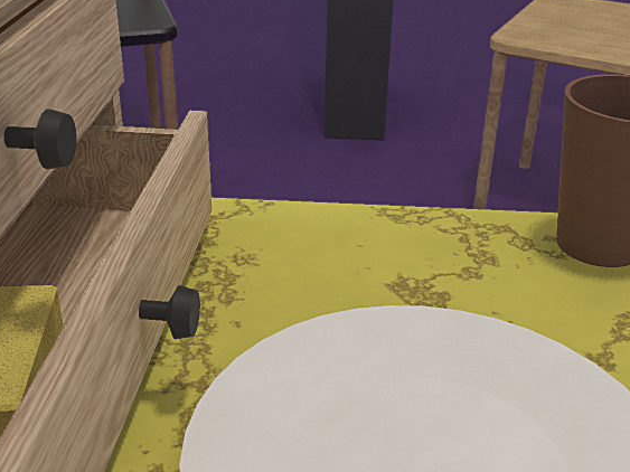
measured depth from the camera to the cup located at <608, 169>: 53.0 centimeters
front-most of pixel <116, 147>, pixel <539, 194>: pixel <116, 147>
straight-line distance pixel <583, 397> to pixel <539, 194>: 177.5 centimeters
